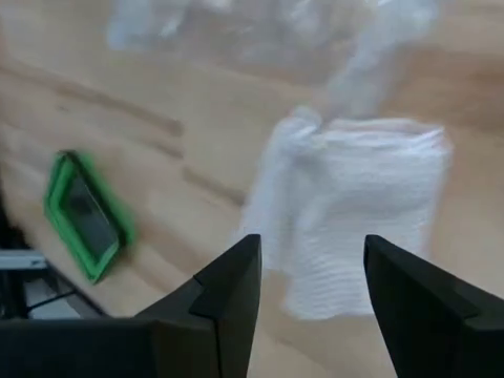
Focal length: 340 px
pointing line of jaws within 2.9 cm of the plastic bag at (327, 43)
no
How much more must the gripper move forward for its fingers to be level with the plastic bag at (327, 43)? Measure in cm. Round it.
9
